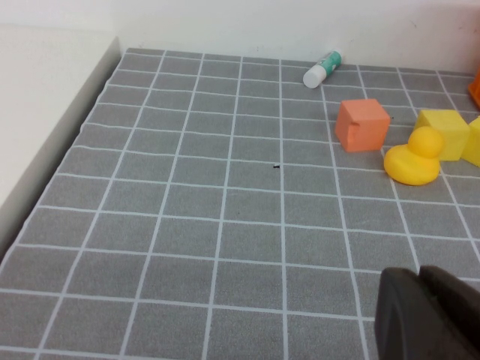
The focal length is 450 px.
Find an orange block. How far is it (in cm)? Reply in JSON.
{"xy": [362, 120], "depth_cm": 42.0}
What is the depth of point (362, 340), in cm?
29.1
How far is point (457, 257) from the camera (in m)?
0.35
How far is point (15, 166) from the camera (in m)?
0.39
